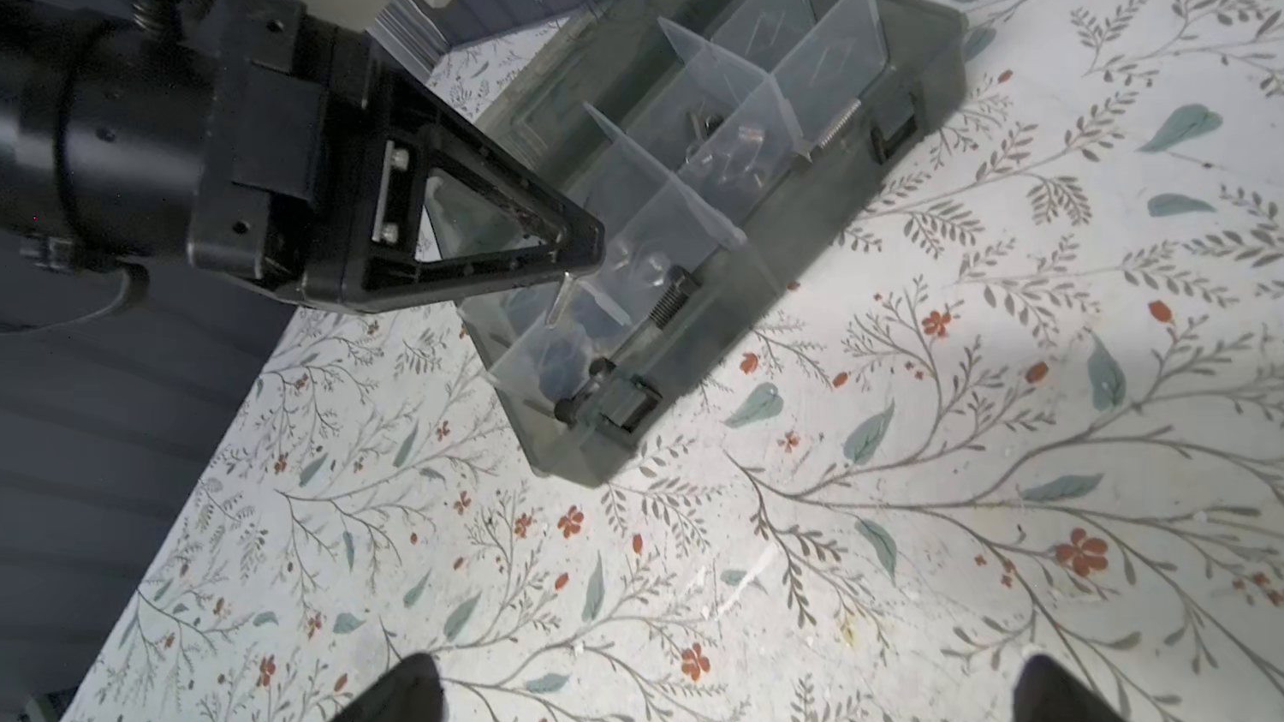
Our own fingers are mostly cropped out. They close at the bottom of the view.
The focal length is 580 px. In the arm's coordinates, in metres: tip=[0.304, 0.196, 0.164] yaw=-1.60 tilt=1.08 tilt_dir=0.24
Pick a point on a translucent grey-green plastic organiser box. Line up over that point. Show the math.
Translucent grey-green plastic organiser box: at (727, 77)
Where the gripper would land: (906, 707)
Offset right in the picture ≈ -0.048 m
Offset up in the picture ≈ 0.321 m
Picture right, in the arm's axes = (cos(yaw), sin(yaw)) = (cos(-1.60), sin(-1.60)) = (-0.029, -1.000)
Picture up, in the arm's axes = (-sin(yaw), cos(yaw)) = (1.000, -0.029)
Move = offset right × picture right + offset up × picture up = -0.048 × (-0.029, -1.000) + 0.321 × (1.000, -0.029) = (0.322, 0.039) m
Goal = tip + move = (0.304, 0.196) + (0.322, 0.039) = (0.626, 0.235) m
Distance to move = √(0.322² + 0.039²) = 0.324 m
Lined up before the move (within 0.02 m)? 0.324 ≥ 0.02, so no
